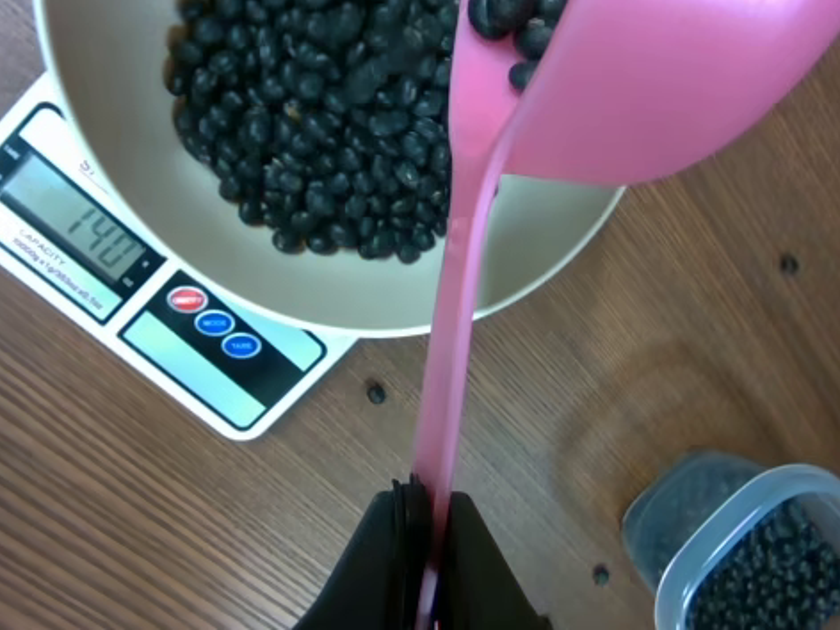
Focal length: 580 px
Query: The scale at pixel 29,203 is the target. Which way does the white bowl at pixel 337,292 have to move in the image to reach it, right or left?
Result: left
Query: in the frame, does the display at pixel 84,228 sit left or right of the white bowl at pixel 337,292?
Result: left
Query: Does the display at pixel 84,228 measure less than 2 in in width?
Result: yes
